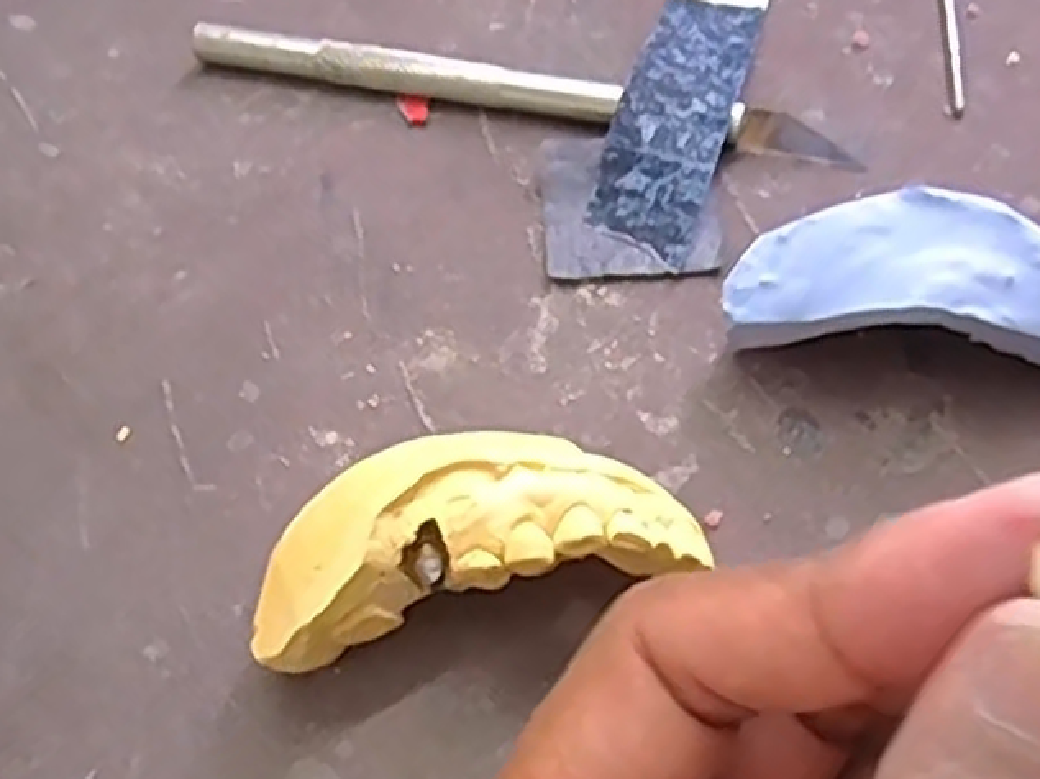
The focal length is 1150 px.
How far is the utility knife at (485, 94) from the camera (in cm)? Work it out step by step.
Edge pixels: (193, 40), (831, 141)
Real size parallel to the image plane ≈ 13.0 cm
Apparent size = √((831 − 193)² + (141 − 40)²) = 646 px
Distance = focal length × real size / apparent size = 1150 × 13.0 / 646 = 23.1 cm
